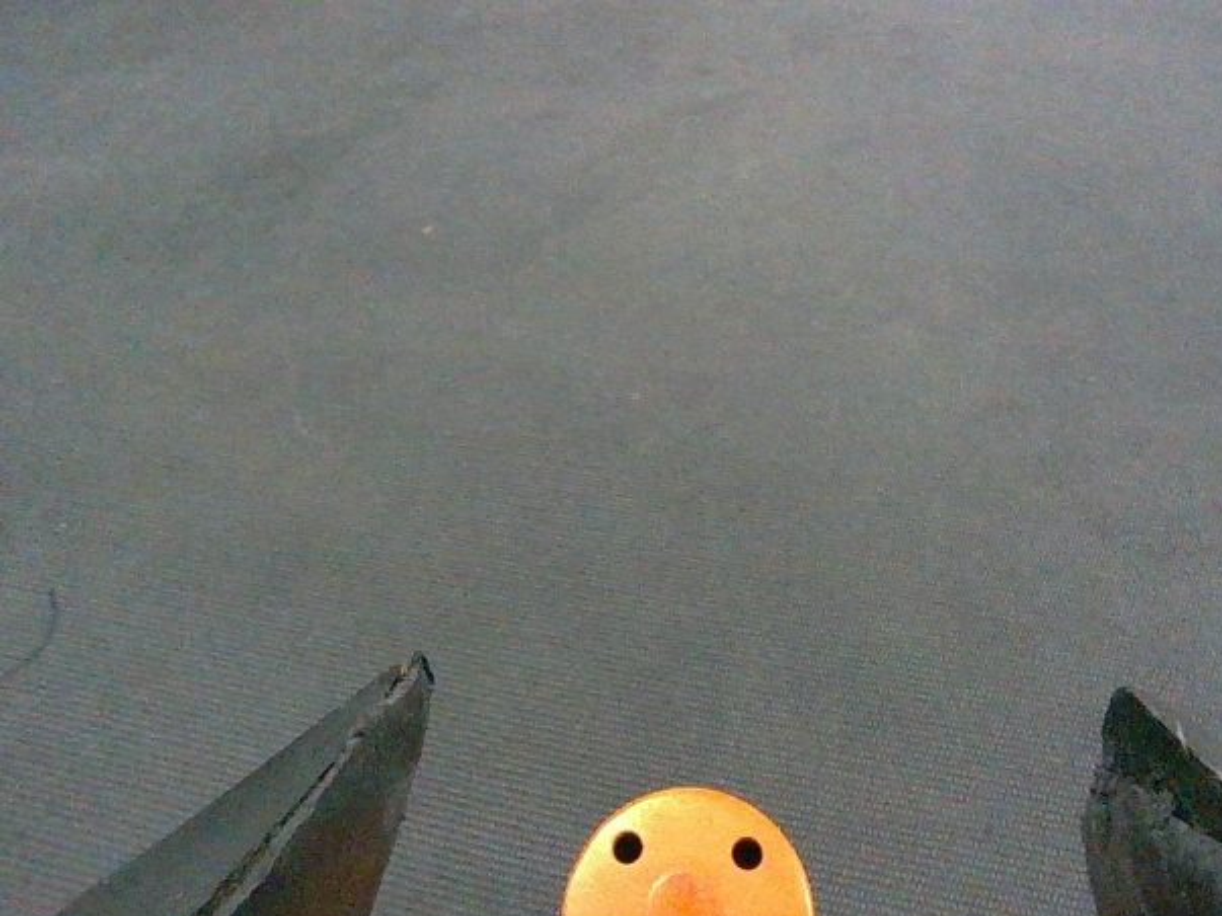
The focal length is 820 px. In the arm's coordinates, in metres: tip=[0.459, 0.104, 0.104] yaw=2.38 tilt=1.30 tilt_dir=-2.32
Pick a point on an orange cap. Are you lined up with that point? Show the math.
Orange cap: pixel (685, 882)
Spot straight below the gripper: (728, 868)
Offset right in the picture ≈ -0.008 m
Offset up in the picture ≈ -0.002 m
Picture right, in the arm's axes = (cos(yaw), sin(yaw)) = (cos(2.38), sin(2.38)) = (-0.724, 0.690)
Picture up, in the arm's axes = (-sin(yaw), cos(yaw)) = (-0.690, -0.724)
Move = offset right * picture right + offset up * picture up = -0.008 * (-0.724, 0.690) + (-0.002) * (-0.690, -0.724) = (0.007, -0.004) m
Goal = tip + move = (0.459, 0.104) + (0.007, -0.004) = (0.466, 0.100) m
Length of the move = sqrt(0.007^2 + (-0.004)^2) = 0.008 m
Lined up (within 0.02 m)? 0.008 < 0.02, so yes
